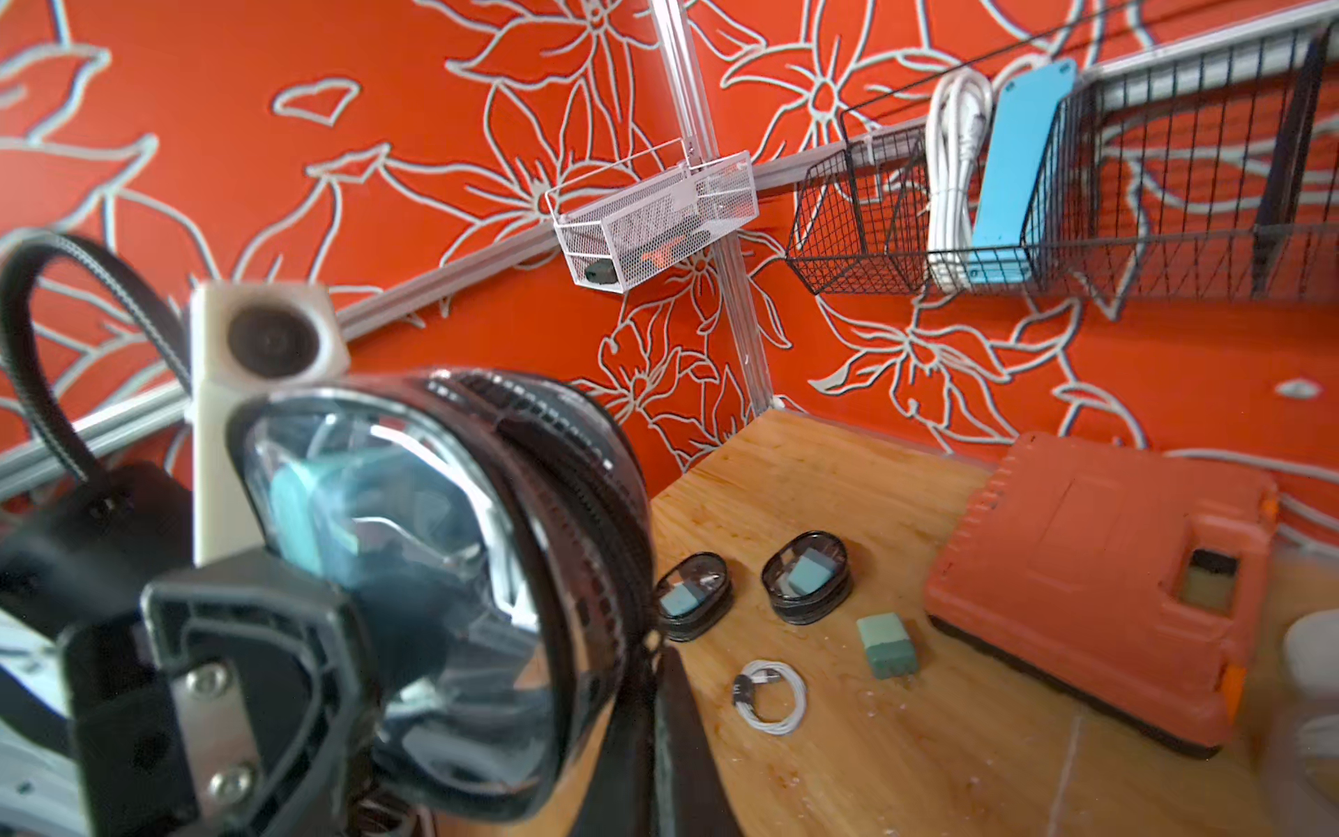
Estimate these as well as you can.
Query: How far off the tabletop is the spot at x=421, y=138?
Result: around 564 millimetres
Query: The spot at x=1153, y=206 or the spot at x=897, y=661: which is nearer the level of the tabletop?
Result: the spot at x=897, y=661
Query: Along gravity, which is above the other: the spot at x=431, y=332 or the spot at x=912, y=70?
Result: the spot at x=912, y=70
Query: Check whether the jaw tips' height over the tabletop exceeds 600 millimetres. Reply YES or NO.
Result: NO
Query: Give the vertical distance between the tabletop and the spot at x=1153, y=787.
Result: around 0 millimetres
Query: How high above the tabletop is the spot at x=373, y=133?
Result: around 581 millimetres
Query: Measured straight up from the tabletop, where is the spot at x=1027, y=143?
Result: around 368 millimetres
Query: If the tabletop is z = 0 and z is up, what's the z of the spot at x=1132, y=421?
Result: around 77 millimetres
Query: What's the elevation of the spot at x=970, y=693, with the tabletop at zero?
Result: around 0 millimetres
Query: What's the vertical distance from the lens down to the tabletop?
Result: around 449 millimetres
